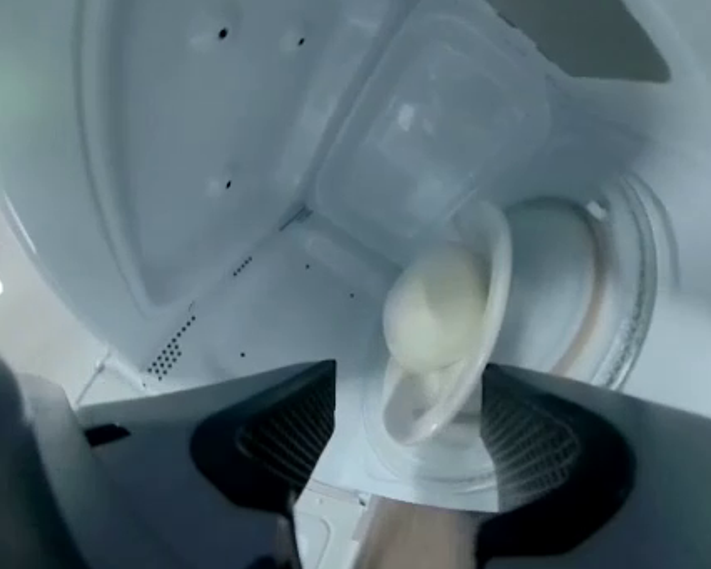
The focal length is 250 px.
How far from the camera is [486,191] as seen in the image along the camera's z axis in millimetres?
232

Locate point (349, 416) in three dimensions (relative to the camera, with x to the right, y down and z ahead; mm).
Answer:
(-8, 122, 228)

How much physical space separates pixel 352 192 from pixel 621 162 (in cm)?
27.9

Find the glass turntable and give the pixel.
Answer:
[638,282]

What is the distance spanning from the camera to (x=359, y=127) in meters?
0.247

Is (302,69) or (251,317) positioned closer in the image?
(302,69)

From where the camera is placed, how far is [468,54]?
0.156 metres

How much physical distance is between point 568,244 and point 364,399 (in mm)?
216

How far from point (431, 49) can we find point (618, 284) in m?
0.246

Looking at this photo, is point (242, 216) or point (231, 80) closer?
point (231, 80)

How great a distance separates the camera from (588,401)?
0.155 feet

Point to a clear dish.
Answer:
(499, 277)

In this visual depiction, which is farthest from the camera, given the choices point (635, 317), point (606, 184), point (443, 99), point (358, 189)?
point (358, 189)

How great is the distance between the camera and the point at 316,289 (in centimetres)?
30.1

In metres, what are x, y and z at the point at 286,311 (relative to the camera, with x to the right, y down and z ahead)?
(-0.072, 0.028, 0.269)

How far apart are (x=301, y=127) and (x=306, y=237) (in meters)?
0.138

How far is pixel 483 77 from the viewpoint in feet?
0.545

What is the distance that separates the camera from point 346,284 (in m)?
0.324

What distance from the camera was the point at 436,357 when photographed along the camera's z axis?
12.8 centimetres
